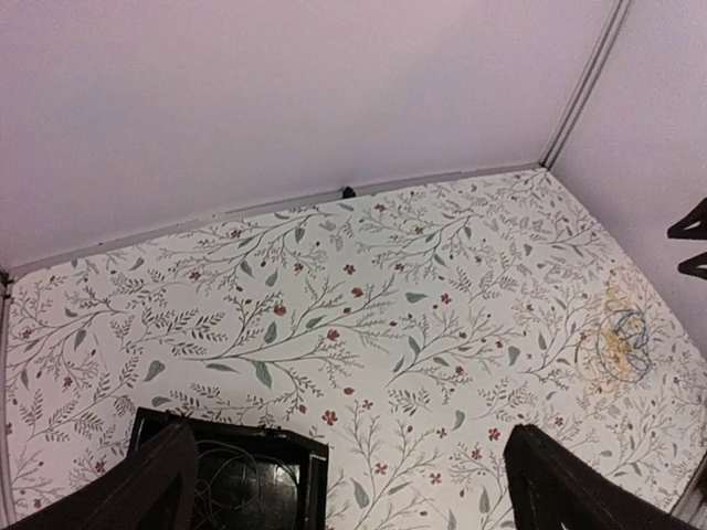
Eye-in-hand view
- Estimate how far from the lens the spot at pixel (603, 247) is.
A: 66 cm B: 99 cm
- A: 66 cm
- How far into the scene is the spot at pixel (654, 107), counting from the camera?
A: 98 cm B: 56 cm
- B: 56 cm
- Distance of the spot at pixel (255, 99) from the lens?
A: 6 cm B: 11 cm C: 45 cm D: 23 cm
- C: 45 cm
